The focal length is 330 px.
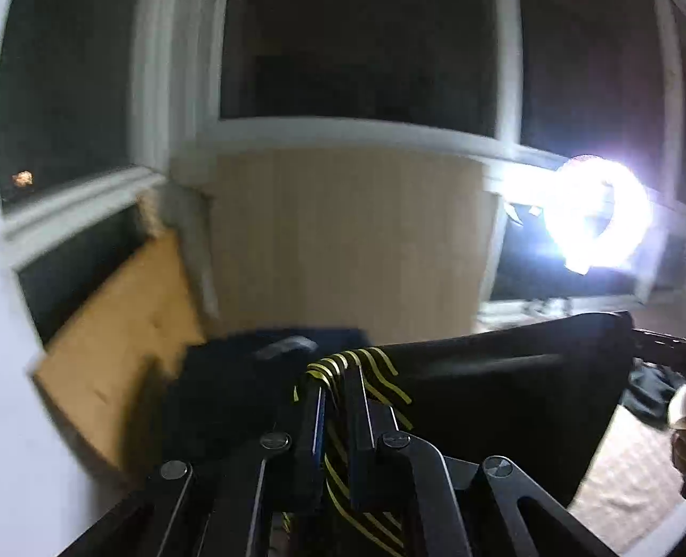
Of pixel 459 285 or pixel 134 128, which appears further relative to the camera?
pixel 459 285

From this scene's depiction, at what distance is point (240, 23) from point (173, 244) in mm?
469

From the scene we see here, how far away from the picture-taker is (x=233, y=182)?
0.538 metres

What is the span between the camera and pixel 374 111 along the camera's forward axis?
577 millimetres

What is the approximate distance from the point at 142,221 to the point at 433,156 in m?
0.534

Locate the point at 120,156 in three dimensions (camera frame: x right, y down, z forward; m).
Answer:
(-0.396, -0.220, 0.460)

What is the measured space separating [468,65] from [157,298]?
73.3 cm

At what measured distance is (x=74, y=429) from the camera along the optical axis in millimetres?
222

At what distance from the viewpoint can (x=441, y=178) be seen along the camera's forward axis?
0.568 m

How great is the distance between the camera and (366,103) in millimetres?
570

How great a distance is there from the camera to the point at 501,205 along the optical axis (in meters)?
0.685

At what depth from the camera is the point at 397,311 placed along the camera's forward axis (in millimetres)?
660

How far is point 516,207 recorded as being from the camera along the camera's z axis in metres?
0.705

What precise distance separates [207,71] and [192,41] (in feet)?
0.263

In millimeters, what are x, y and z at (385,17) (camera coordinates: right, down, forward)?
(88, -518, 496)

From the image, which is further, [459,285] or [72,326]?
[459,285]

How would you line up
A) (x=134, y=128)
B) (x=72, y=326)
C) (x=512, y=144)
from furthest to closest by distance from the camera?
(x=512, y=144), (x=134, y=128), (x=72, y=326)

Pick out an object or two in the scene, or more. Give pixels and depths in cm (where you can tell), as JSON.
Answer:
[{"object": "tall wooden panel", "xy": [341, 242], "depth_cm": 58.9}, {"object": "bright ring light", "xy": [597, 216]}]
